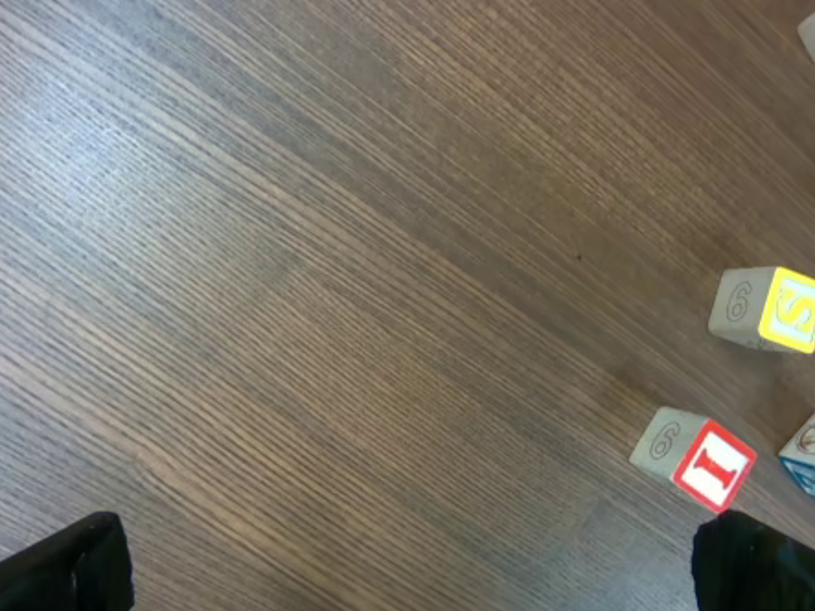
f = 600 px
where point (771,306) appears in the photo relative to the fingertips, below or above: Above
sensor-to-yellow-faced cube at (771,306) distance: 240 mm
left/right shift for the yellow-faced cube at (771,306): Right: 141 mm
